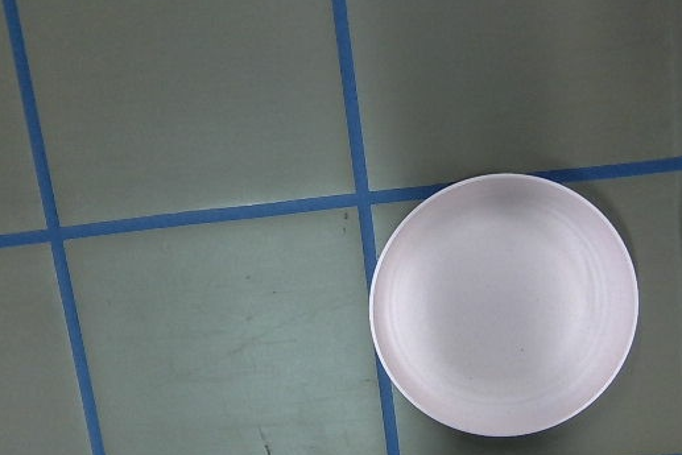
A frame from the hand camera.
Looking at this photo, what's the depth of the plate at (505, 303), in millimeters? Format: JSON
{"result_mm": 478}
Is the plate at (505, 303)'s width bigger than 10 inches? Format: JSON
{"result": false}
